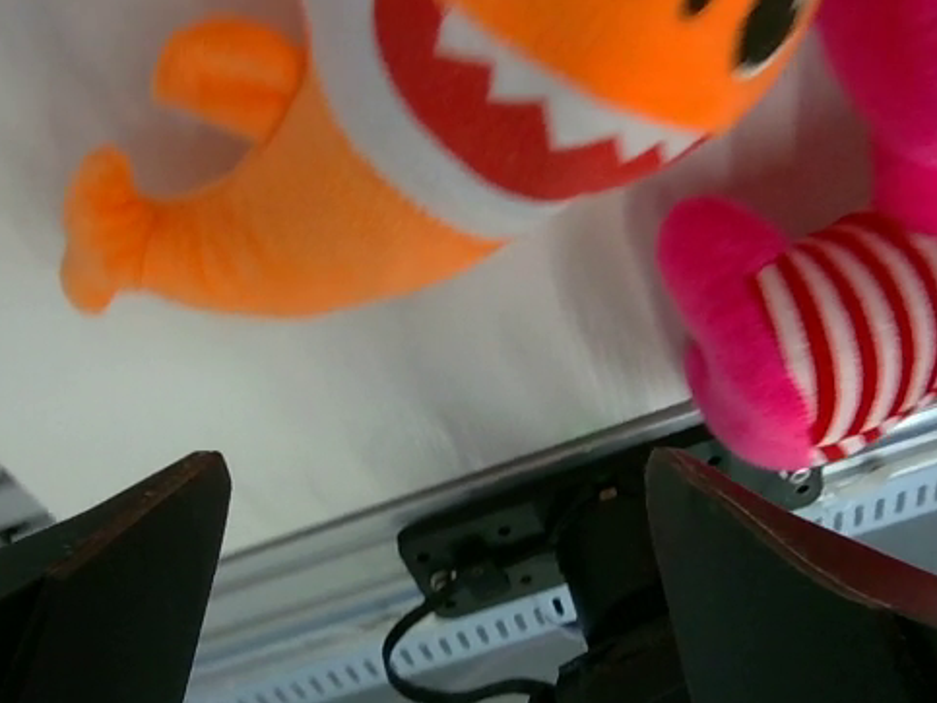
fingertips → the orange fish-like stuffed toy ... 79 mm
